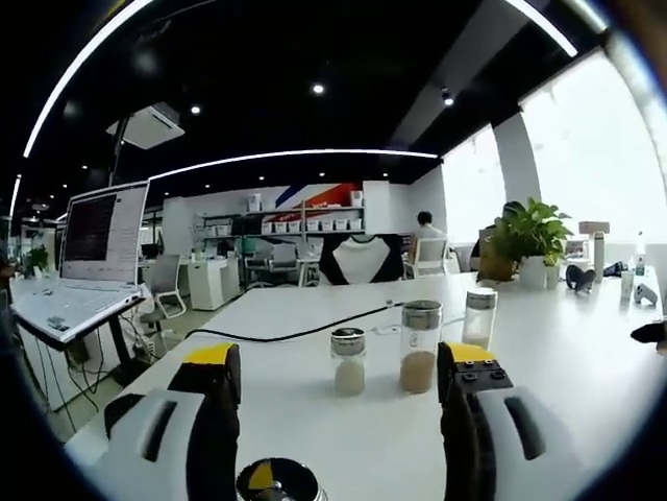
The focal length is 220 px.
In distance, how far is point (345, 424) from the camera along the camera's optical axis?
0.629 ft

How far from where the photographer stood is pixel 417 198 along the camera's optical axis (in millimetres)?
5151

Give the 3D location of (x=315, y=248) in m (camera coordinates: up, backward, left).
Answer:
(0.005, -4.835, 0.571)

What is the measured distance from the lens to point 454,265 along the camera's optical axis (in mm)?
2989

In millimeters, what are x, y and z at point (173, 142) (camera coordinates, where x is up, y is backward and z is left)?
(1874, -2667, 2949)

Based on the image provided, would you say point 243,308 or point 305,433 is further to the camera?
point 243,308

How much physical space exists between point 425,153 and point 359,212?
6.679 feet

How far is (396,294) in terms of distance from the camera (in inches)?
32.19

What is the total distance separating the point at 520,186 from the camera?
6.431 ft

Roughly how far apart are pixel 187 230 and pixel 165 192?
1323 mm

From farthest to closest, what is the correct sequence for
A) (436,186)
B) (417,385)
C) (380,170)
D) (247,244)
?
(380,170)
(436,186)
(247,244)
(417,385)

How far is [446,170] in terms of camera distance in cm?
380.7

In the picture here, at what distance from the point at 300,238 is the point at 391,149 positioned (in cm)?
274.3

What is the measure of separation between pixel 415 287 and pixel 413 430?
0.79 meters

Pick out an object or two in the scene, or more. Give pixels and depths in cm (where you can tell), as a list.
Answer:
- short bottle (348,362): 24.7 cm
- taller brown-filled bottle (420,347): 23.9 cm
- black cable (302,334)

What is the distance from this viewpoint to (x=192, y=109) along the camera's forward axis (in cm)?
172.6

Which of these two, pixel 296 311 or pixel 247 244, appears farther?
pixel 247 244

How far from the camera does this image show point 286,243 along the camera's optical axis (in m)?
4.52
